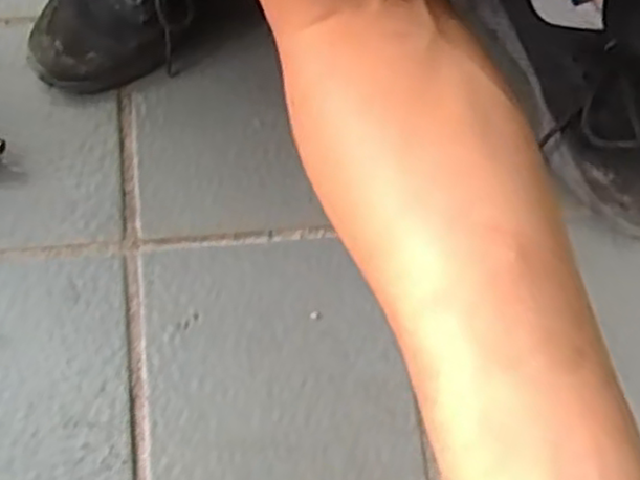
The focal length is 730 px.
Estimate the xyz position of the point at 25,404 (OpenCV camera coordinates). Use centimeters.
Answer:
(-21.5, 12.1, 52.0)

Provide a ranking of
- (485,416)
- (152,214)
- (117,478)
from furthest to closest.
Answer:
(152,214) > (117,478) > (485,416)

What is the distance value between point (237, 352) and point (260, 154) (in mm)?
159

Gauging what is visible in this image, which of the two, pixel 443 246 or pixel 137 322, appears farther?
pixel 137 322

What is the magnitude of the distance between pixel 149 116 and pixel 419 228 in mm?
391

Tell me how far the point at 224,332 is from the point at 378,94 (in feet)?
1.042

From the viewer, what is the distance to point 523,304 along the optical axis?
238 mm

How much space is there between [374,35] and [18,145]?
38.1 cm

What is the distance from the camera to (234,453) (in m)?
0.531

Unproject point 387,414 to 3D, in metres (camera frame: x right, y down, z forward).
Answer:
(0.047, 0.126, 0.550)

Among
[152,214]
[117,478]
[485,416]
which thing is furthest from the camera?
[152,214]

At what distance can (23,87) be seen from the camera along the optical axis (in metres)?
0.576

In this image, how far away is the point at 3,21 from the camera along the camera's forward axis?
0.591 m

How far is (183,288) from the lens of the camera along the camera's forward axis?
556mm

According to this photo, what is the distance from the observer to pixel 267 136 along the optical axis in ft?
1.951

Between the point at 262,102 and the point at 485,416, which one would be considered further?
the point at 262,102

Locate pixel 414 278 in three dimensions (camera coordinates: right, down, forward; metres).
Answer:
(0.031, 0.013, 0.253)

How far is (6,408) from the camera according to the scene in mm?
517

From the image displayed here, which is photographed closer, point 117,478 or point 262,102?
point 117,478

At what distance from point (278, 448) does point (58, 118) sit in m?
0.311

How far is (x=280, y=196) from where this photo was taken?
58.3 centimetres

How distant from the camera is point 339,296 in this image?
1.872ft

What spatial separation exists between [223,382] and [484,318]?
33.7cm
